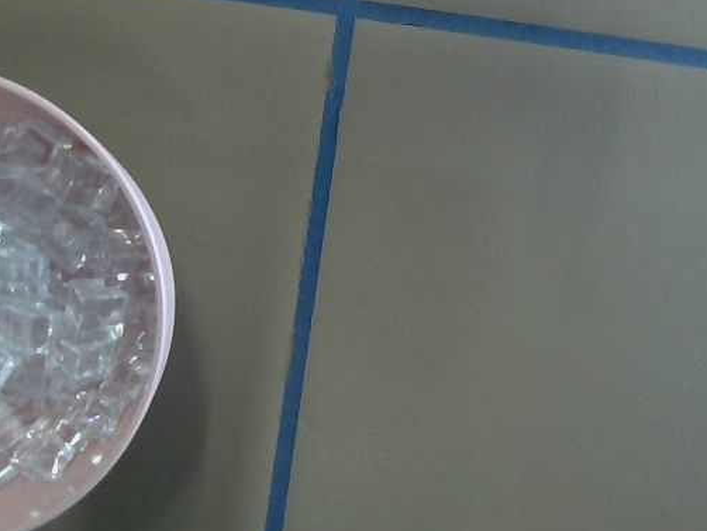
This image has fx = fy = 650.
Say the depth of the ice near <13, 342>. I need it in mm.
315 mm

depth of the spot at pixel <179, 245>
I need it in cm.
36.6 cm

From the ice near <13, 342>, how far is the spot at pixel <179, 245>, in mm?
95 mm

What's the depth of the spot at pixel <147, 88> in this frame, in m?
0.360 m

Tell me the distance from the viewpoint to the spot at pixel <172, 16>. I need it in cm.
35.7 cm

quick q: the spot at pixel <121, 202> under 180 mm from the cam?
Nope

